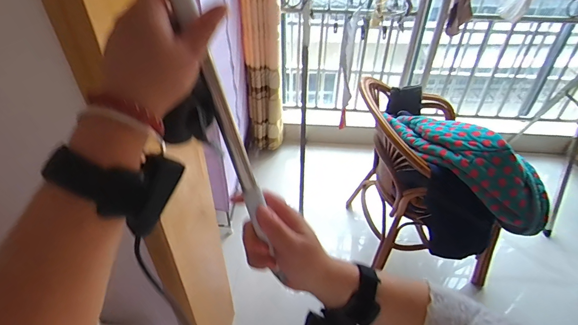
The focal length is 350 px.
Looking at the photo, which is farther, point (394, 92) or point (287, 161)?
point (287, 161)

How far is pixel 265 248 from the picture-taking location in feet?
1.195

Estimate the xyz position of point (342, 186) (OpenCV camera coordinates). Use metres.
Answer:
(0.371, 0.166, 2.460)

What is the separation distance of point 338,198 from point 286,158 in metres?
0.553

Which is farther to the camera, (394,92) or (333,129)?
(333,129)

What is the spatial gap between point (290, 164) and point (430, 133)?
1.627 metres

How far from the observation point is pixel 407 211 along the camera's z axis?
61.16 inches

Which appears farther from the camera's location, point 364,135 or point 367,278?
point 364,135

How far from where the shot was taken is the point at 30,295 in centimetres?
21.6

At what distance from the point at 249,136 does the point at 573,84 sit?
1.913m

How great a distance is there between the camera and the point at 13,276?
0.214m

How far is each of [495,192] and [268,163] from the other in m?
1.801

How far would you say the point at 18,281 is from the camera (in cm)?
21.4

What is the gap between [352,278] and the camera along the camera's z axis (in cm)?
38.1

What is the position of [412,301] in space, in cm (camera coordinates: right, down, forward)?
(13.7, 15.4, 39.1)

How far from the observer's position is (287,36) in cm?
250.9

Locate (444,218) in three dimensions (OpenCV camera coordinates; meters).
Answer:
(0.606, 0.220, 1.372)

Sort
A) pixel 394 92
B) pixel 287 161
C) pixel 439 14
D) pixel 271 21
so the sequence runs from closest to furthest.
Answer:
pixel 394 92
pixel 271 21
pixel 439 14
pixel 287 161

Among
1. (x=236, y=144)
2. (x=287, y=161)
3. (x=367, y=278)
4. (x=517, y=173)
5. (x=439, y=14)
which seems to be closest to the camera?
(x=236, y=144)

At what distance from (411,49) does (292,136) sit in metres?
1.057

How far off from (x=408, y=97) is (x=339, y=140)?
1.002 m

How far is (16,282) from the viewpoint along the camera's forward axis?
0.214 meters

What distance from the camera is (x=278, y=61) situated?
7.019 ft
